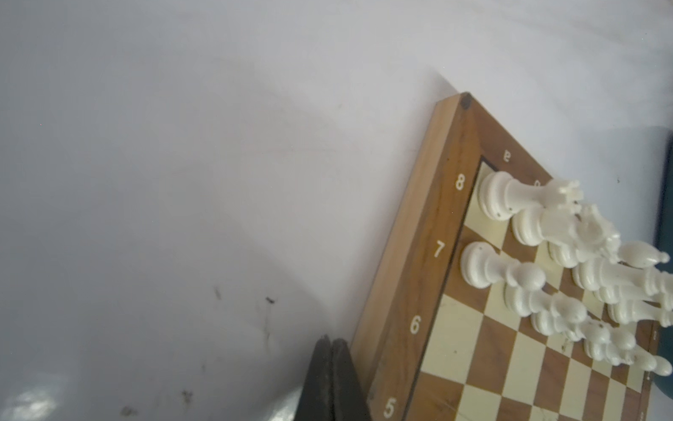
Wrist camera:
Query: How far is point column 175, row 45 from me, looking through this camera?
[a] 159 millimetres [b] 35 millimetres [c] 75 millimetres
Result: [c] 75 millimetres
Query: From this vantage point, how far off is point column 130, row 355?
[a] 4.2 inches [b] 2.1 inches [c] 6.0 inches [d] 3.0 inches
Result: [d] 3.0 inches
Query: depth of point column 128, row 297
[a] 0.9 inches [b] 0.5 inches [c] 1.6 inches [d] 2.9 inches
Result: [d] 2.9 inches
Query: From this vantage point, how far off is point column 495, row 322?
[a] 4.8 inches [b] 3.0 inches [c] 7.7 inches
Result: [a] 4.8 inches
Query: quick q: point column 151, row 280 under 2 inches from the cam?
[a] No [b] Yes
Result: [a] No
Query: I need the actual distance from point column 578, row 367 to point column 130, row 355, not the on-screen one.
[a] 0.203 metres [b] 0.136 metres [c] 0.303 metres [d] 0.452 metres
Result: [a] 0.203 metres
